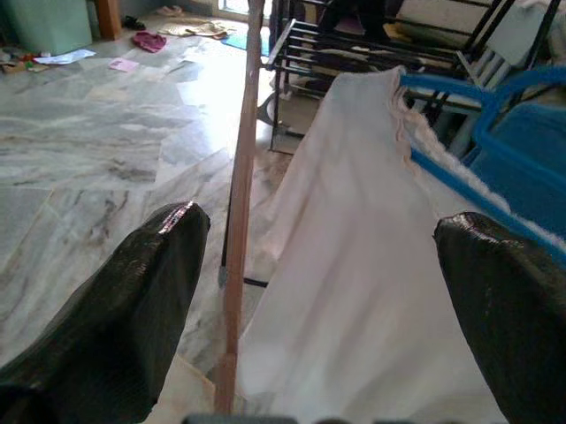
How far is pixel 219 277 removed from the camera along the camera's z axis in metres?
0.970

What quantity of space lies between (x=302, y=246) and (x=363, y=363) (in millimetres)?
155

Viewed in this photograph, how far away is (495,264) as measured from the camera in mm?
74

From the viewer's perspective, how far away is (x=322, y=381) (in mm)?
493

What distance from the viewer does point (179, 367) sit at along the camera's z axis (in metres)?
0.801

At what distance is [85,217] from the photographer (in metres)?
1.065

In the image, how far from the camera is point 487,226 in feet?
0.277

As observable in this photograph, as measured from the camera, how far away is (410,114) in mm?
310

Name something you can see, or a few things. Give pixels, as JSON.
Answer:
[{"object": "pink bar", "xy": [238, 221]}]

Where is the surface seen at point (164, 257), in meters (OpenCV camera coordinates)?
(-0.024, 0.010, 0.072)

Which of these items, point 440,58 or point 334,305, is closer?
point 334,305

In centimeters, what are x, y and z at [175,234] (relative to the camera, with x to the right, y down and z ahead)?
(-2.4, 0.5, 7.8)

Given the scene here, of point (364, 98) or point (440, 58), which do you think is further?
point (440, 58)

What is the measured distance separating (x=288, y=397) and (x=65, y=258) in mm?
736

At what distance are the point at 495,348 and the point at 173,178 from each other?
1.246m

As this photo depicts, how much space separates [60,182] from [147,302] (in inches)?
51.28

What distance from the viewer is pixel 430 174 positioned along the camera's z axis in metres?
0.301

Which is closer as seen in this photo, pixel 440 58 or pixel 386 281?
pixel 386 281
